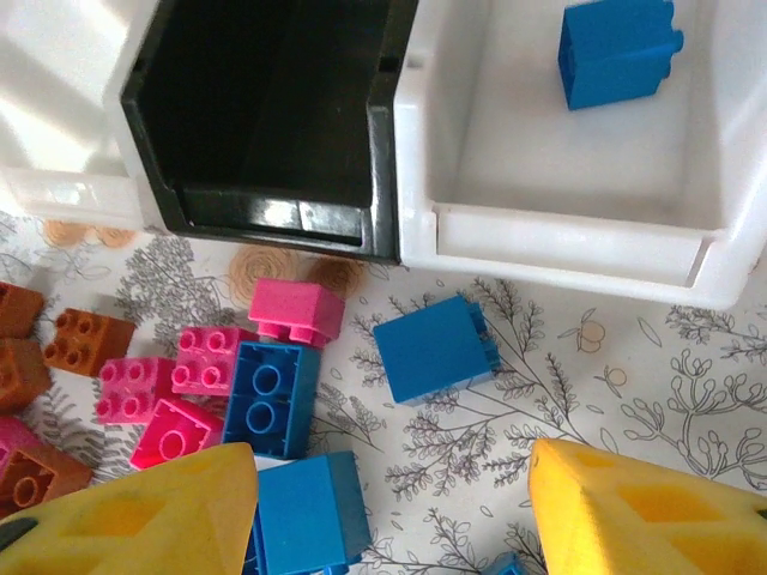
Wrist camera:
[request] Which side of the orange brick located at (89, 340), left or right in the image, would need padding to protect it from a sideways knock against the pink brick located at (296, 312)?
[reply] right
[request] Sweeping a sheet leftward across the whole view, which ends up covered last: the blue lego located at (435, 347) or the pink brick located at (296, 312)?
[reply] the pink brick
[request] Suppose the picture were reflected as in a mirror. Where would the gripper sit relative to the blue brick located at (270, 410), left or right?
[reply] left
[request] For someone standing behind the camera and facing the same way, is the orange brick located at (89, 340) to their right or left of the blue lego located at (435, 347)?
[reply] left
